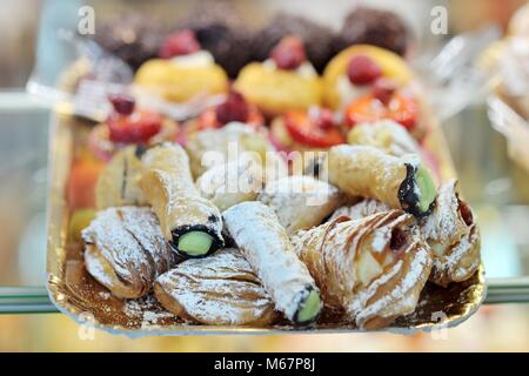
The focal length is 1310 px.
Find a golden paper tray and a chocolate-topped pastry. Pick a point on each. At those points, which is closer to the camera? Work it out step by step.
Golden paper tray: pixel (163, 323), depth ≈ 63.0 cm
Chocolate-topped pastry: pixel (300, 29), depth ≈ 90.1 cm
Depths: 63.0 < 90.1
Answer: golden paper tray
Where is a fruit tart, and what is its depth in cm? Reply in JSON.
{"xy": [182, 71], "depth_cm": 86.4}
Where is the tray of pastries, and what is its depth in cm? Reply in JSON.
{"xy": [262, 192], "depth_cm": 67.1}
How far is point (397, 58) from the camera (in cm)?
87.6
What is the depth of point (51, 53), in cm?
89.2
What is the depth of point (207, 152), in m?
0.702
